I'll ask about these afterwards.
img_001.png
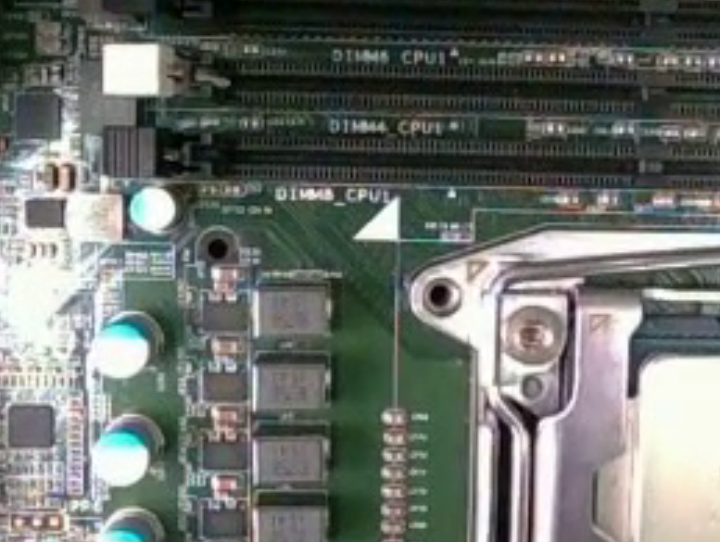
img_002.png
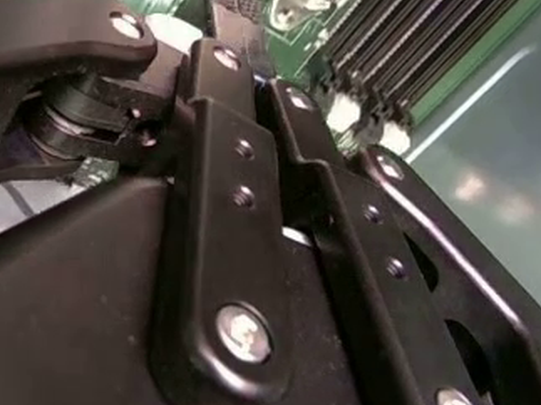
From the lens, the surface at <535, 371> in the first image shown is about 15.8 cm away.
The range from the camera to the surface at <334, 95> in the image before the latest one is 15.9 cm.
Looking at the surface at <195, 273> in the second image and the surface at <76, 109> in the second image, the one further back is the surface at <76, 109> in the second image.
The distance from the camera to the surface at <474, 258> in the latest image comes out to 12.1 cm.
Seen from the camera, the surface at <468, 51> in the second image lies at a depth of 21.8 cm.
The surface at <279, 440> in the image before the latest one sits 15.6 cm from the camera.
